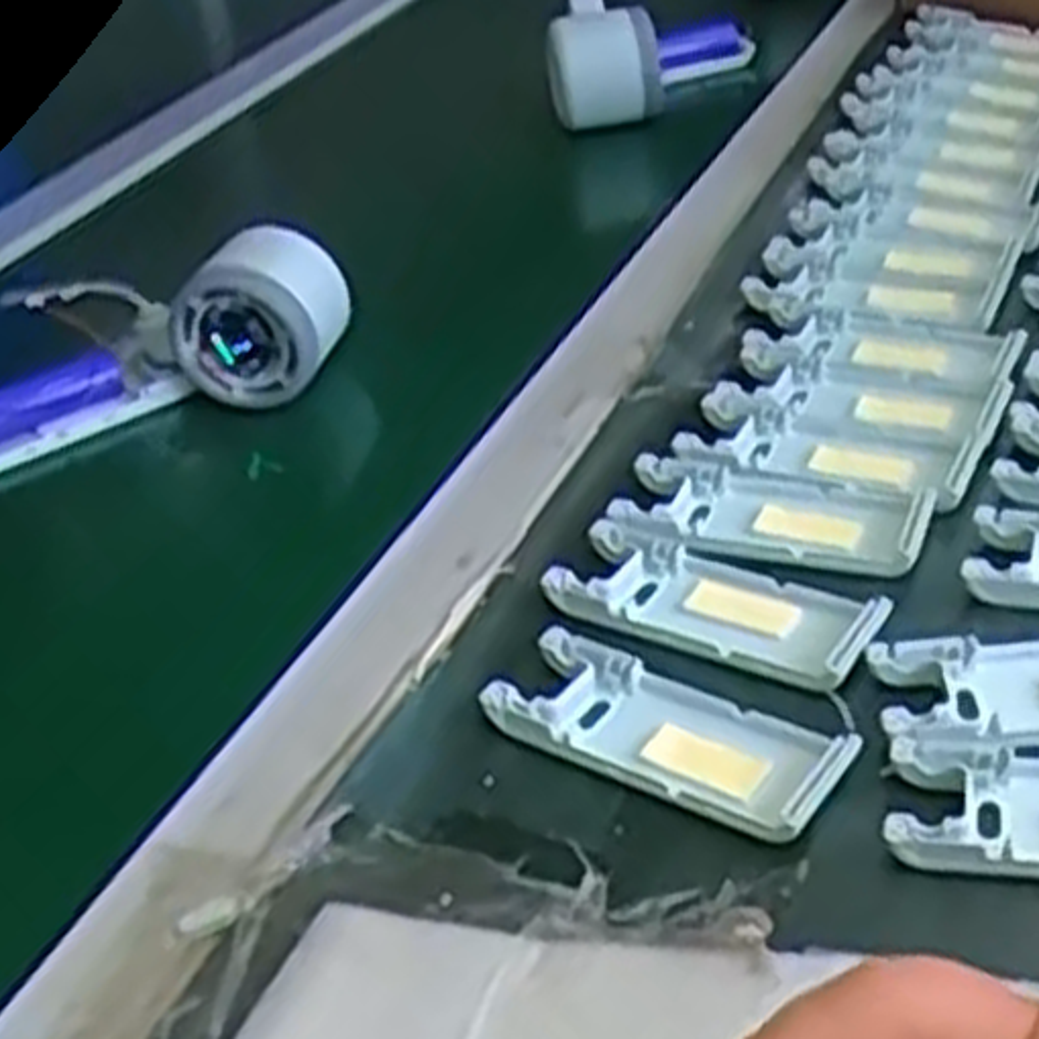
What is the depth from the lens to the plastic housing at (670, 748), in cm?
45.5
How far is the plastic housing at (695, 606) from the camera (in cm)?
50.4
